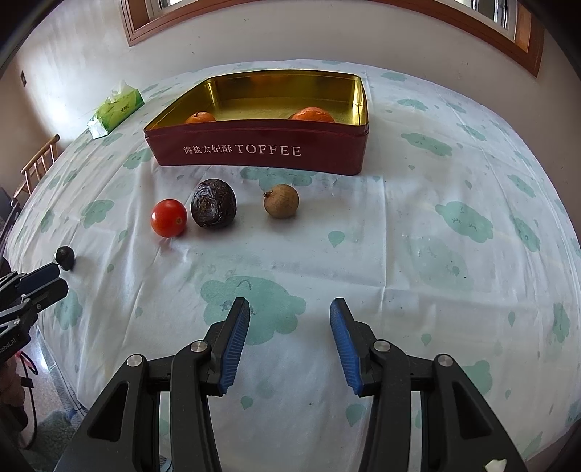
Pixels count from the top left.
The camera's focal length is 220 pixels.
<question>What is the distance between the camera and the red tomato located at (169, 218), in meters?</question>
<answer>~0.152 meters.</answer>
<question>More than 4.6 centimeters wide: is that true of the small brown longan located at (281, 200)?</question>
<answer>No.</answer>
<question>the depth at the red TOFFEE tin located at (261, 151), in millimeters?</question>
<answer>~188 millimeters.</answer>
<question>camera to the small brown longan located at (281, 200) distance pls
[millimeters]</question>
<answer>~154 millimeters.</answer>
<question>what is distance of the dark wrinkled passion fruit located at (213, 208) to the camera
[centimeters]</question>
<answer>~15.5 centimeters.</answer>
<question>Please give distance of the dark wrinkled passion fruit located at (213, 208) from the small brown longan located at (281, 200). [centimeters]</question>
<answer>~5.0 centimeters.</answer>
